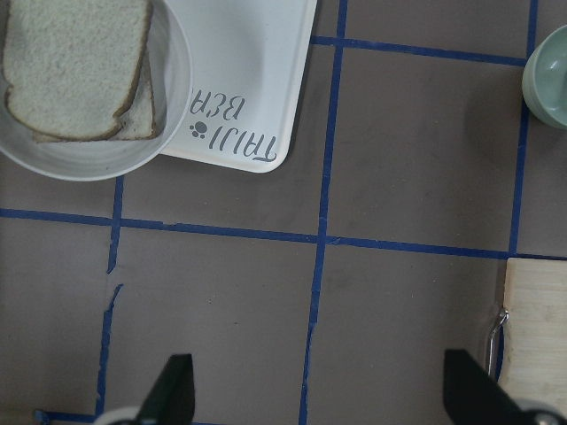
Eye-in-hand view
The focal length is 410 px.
Break down the path from the hand to the plate at (77, 161) into its three gripper-frame parts.
Options: 8.4 inches left, then 3.2 inches up, then 9.7 inches forward | 8.4 inches right, then 3.2 inches up, then 9.7 inches forward | 8.4 inches right, then 3.2 inches down, then 9.7 inches forward | 8.4 inches left, then 3.2 inches down, then 9.7 inches forward
Answer: 8.4 inches left, then 3.2 inches up, then 9.7 inches forward
How far apart are the fingertips and the bread at (73, 53)?
Options: 13.7 inches | 42.6 inches | 24.1 inches
Answer: 13.7 inches
